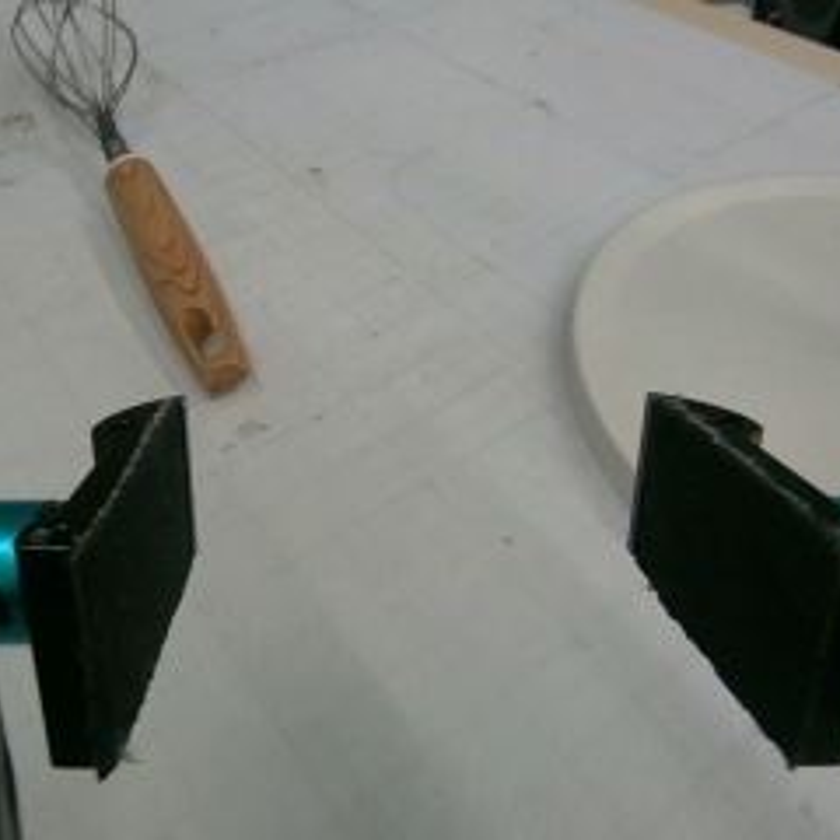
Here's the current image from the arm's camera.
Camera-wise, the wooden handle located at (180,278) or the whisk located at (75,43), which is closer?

the wooden handle

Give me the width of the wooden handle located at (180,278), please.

2.1 centimetres

